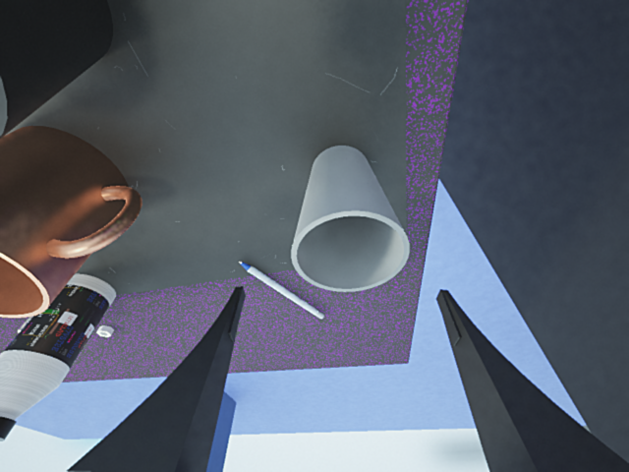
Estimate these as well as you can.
(1) Please tell me the depth of the bottle at (x=49, y=346) as seen from the camera.
A. 379 mm
B. 769 mm
C. 540 mm
D. 266 mm
Solution: D
(2) Is it the nut at (x=105, y=330) or the cup at (x=347, y=239) that's closer to the camera?
A. the nut
B. the cup
Solution: B
(3) Can you tell if the pen at (x=282, y=289) is closer to the camera than the mug at (x=53, y=210)?
A. Yes
B. No
Solution: B
(4) Next, the distance between the nut at (x=105, y=330) and the bottle at (x=49, y=346).
A. 141 mm
B. 73 mm
C. 272 mm
Solution: A
(5) What is the distance between the cup at (x=347, y=239) and the pen at (x=282, y=289), measured point to point?
A. 69 mm
B. 32 mm
C. 149 mm
Solution: C
(6) Quick one: depth of pixel (x=48, y=180)?
A. 50 mm
B. 177 mm
C. 333 mm
D. 94 mm
Solution: B
(7) Can you tell how far pixel (x=328, y=184) is from the camera?
A. 164 mm
B. 291 mm
Solution: A
